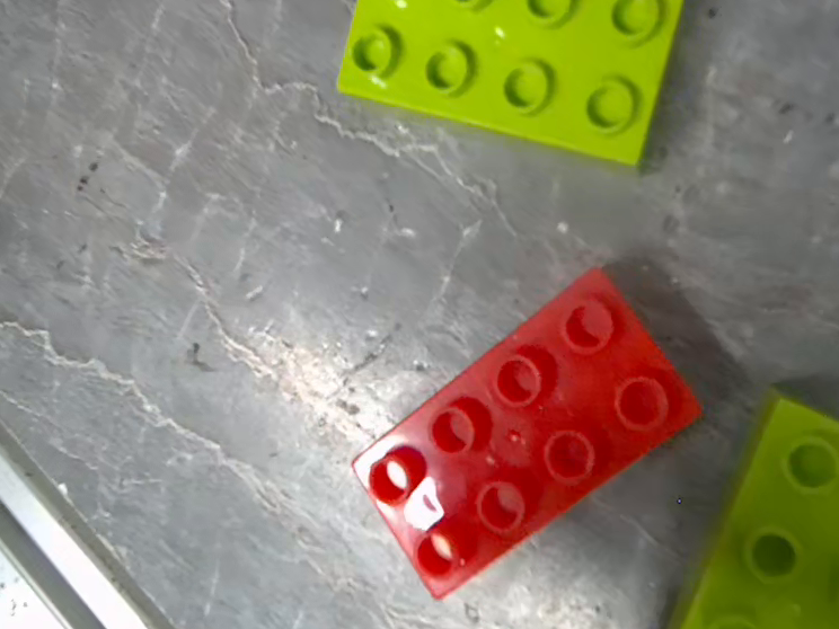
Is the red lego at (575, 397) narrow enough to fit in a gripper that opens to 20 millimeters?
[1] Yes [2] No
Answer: 2
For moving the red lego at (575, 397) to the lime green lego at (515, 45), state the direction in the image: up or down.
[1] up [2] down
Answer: 1
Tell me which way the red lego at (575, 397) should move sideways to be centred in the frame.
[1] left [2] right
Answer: 1
